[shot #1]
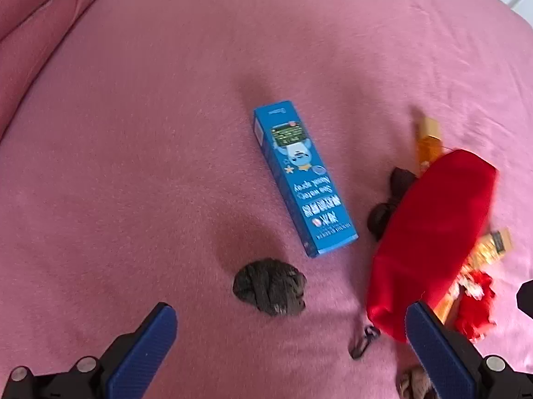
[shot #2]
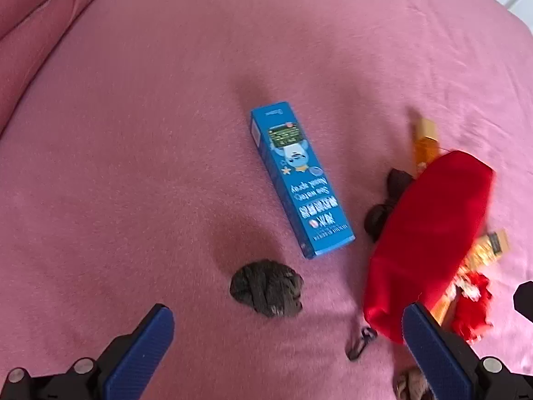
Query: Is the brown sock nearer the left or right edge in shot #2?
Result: right
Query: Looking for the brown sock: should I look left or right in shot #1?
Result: right
